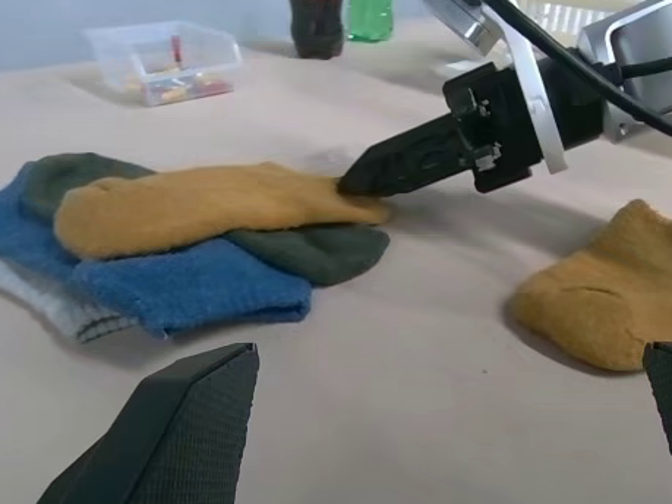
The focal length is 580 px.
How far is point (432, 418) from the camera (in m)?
0.198
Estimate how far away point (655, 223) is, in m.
0.306
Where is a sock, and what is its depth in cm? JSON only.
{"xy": [113, 217], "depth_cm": 23.8}
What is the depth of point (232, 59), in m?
0.505
